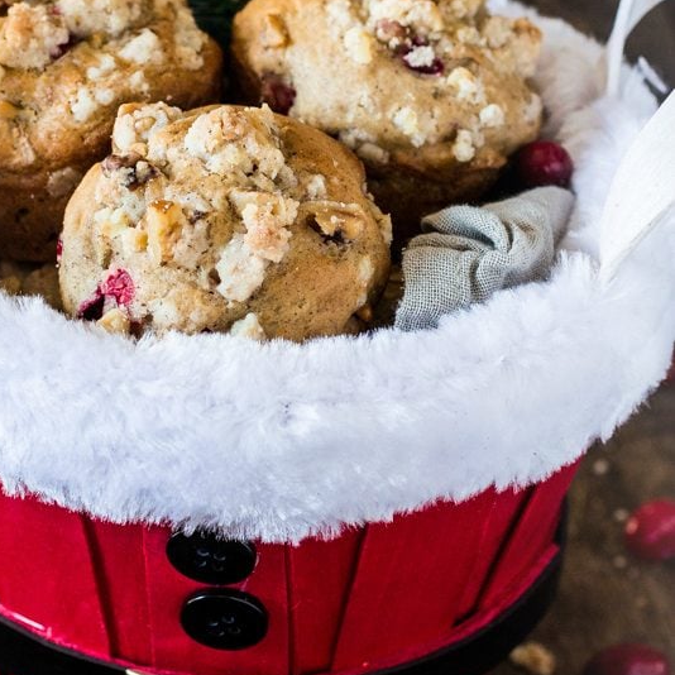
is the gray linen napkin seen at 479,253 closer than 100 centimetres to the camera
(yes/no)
Yes
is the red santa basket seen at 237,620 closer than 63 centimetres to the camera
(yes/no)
Yes
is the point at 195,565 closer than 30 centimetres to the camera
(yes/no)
No
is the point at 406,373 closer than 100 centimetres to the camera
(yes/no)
Yes
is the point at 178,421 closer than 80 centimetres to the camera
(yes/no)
Yes
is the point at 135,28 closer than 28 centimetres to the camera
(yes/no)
No
